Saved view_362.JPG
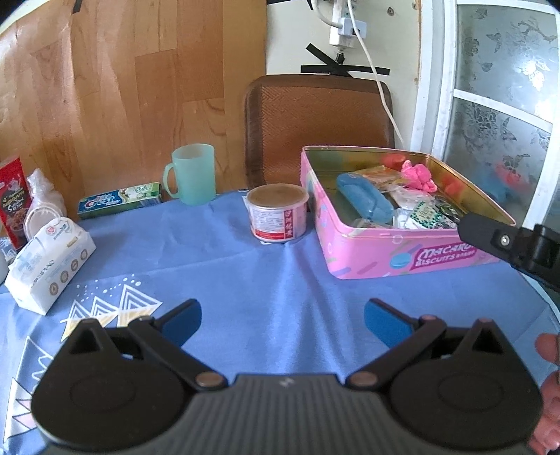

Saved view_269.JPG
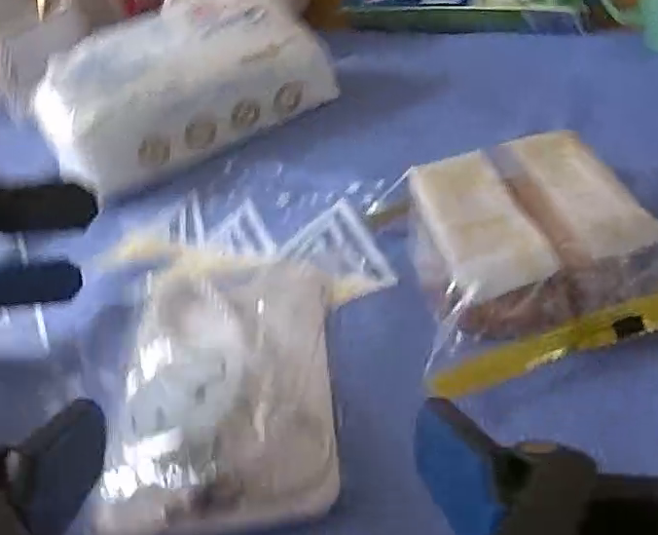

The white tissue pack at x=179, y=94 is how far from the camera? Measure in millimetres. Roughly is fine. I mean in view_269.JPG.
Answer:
Estimated at 365 millimetres.
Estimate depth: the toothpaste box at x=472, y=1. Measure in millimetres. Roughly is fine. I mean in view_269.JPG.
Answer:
The toothpaste box at x=472, y=1 sits about 479 millimetres away.
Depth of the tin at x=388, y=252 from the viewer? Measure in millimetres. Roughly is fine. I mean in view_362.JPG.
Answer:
The tin at x=388, y=252 sits about 272 millimetres away.
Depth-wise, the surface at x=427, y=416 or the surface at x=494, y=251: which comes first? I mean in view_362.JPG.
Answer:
The surface at x=427, y=416, I think.
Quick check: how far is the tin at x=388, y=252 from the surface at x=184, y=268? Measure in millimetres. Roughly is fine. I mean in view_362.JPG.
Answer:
My estimate is 247 millimetres.
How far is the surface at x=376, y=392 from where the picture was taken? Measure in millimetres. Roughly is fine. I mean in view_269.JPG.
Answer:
Somewhere near 218 millimetres.
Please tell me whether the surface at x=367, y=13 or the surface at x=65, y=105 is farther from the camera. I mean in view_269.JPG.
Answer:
My answer is the surface at x=367, y=13.
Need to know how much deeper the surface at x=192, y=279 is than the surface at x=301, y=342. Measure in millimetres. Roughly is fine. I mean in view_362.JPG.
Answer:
It's 71 millimetres deeper.
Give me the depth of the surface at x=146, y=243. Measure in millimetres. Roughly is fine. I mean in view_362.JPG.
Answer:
I'd estimate 358 millimetres.
